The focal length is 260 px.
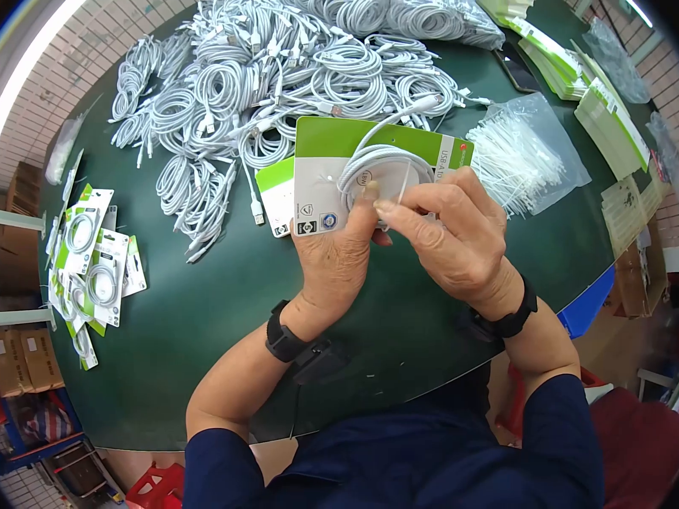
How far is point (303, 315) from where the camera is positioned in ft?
0.81

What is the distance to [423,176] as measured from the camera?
0.19 meters

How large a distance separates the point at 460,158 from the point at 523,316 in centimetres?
18.0

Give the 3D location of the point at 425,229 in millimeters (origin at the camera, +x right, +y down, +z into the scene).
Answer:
(60, -17, 175)

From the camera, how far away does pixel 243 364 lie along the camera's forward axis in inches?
10.18

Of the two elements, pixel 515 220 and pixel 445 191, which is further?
pixel 515 220

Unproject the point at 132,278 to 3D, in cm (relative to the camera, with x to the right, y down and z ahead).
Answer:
(-37.6, 4.0, 36.6)

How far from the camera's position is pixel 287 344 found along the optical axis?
25.2cm

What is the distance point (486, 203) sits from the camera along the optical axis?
169 millimetres

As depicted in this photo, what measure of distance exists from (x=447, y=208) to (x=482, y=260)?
45 mm

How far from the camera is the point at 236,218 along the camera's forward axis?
371mm

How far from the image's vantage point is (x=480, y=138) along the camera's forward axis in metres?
0.33

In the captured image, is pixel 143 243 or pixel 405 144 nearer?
pixel 405 144

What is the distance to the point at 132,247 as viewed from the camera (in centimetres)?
36.2

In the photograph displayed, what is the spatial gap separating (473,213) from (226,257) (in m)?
0.33

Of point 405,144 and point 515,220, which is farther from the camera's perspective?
point 515,220

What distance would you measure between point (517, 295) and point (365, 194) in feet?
0.61

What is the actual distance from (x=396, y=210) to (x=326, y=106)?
0.21m

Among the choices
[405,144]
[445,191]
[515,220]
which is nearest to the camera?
[445,191]

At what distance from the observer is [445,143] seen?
0.22 meters

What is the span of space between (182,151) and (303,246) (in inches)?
11.68

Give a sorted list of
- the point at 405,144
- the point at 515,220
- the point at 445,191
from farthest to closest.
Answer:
the point at 515,220
the point at 405,144
the point at 445,191

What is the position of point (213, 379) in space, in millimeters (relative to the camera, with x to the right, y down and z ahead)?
(-150, 147, 261)
